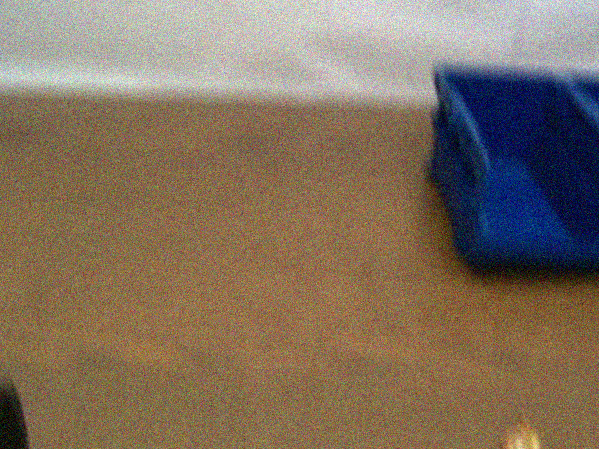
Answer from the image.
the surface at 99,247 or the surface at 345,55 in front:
the surface at 99,247
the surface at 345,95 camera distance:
23.7 inches
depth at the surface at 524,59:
22.7 inches
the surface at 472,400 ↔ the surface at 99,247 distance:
9.8 inches
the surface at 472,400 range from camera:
12.2 inches
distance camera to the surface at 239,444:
11.2 inches
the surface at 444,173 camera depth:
17.3 inches
